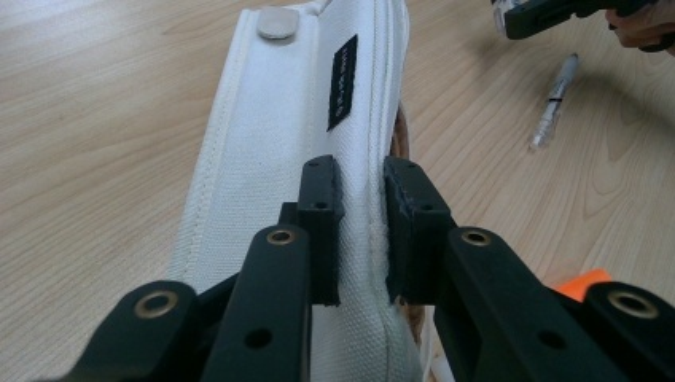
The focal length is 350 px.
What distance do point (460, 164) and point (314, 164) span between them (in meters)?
0.151

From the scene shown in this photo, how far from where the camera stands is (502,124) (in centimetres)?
26.0

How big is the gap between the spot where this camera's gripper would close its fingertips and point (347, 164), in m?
0.017

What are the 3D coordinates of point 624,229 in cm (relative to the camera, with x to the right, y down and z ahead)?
(19.9, 2.7, 23.5)

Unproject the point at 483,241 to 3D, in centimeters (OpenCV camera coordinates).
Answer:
(3.2, 1.1, 7.5)

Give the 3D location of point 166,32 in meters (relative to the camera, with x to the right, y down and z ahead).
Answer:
(-0.114, -0.106, 0.230)

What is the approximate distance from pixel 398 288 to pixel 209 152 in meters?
0.136

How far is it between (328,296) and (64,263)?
13.3cm

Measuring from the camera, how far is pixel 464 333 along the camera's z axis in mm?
70

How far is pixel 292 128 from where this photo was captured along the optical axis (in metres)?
0.189

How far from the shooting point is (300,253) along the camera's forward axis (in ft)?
0.229

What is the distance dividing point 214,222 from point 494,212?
0.547 feet

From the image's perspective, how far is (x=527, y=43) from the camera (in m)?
0.324

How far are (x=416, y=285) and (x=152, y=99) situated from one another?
18.9 centimetres

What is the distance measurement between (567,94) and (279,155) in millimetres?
268

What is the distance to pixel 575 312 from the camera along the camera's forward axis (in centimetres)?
6.2

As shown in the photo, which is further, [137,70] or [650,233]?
[650,233]

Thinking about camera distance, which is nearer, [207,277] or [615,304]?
[615,304]

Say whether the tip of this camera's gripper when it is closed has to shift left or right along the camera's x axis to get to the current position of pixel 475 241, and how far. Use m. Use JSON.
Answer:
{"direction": "right", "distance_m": 0.020}

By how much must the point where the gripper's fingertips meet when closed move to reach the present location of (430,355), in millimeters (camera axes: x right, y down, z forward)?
(32, 68, 43)

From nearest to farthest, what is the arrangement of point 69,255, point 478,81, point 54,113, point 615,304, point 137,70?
point 615,304
point 69,255
point 54,113
point 137,70
point 478,81

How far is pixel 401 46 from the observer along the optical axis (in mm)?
149

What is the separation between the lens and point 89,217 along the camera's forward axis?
0.532 ft

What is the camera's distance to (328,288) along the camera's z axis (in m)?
0.088

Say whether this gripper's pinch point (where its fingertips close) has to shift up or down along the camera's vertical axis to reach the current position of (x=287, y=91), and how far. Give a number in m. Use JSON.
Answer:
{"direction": "up", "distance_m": 0.065}

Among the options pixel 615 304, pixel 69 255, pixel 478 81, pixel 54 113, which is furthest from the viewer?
pixel 478 81

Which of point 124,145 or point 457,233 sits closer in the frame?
point 457,233
